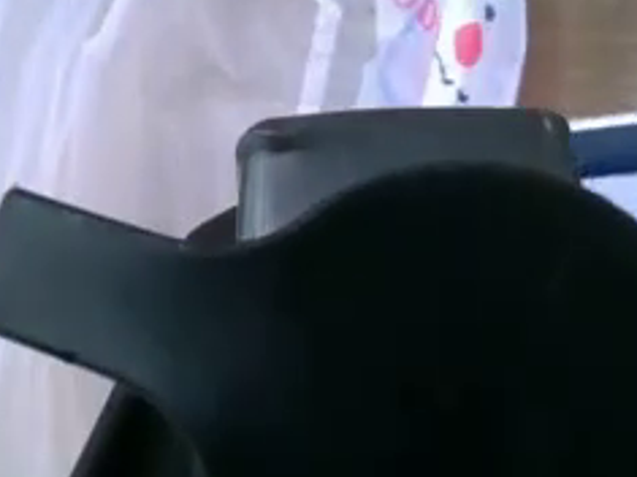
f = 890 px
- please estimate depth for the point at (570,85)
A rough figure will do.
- 29 centimetres.
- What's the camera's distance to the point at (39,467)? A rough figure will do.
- 30 centimetres.
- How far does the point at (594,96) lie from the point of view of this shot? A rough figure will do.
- 29 centimetres.
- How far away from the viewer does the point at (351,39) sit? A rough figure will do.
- 34 centimetres.
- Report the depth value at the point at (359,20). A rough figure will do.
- 34 centimetres.
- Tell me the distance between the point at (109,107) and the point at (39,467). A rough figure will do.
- 13 centimetres.
